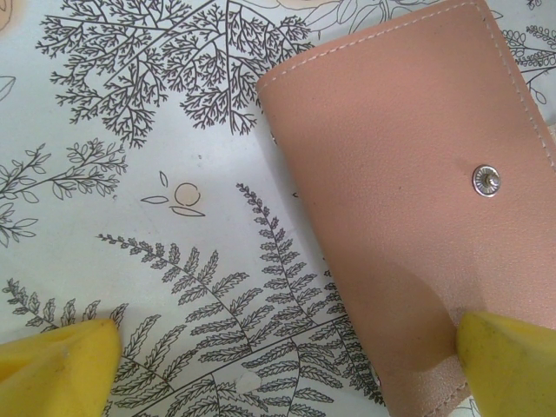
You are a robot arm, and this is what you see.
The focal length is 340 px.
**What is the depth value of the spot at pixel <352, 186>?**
9.1 centimeters

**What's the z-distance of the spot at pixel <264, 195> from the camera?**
10.4 centimeters

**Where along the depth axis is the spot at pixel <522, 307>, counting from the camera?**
9.4 centimeters

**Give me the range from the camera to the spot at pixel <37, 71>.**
10.3 centimeters

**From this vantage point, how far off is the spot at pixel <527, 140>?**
9.7 centimeters

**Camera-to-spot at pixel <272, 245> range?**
10.3 centimeters

